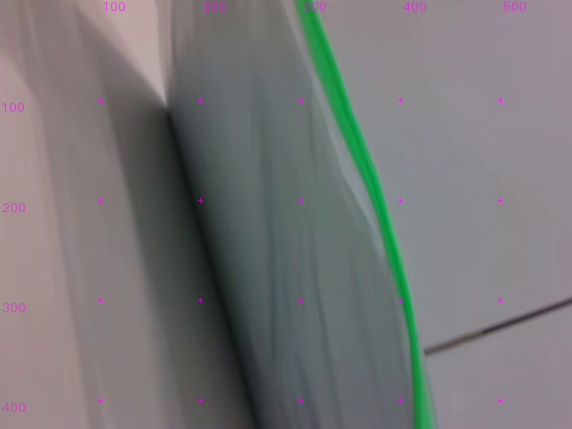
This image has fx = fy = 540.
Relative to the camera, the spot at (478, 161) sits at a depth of 0.408 metres.
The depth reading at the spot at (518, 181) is 0.400 metres.
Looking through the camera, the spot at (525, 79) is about 0.421 metres away.
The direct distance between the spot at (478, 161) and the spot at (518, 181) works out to 0.031 metres.
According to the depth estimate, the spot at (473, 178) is 0.405 metres from the camera.
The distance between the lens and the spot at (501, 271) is 0.379 metres.
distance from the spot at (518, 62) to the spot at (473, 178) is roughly 0.102 metres
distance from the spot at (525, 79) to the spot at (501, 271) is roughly 0.153 metres
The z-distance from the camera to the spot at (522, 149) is 0.408 metres.
